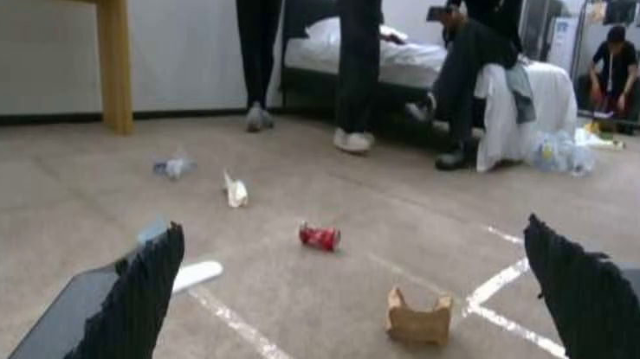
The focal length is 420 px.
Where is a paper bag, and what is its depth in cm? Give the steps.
Position in the image: (419, 319)
Opposite edges: (387, 314), (450, 322)
Apparent size = √((450 - 387)² + (322 - 314)²) = 64 px
Physical size ≈ 14.0 cm
Depth = focal length · physical size / apparent size = 420 · 14.0 / 64 = 91.9 cm
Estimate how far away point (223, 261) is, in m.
1.238
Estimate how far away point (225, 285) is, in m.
1.111
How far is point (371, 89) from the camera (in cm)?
266.1
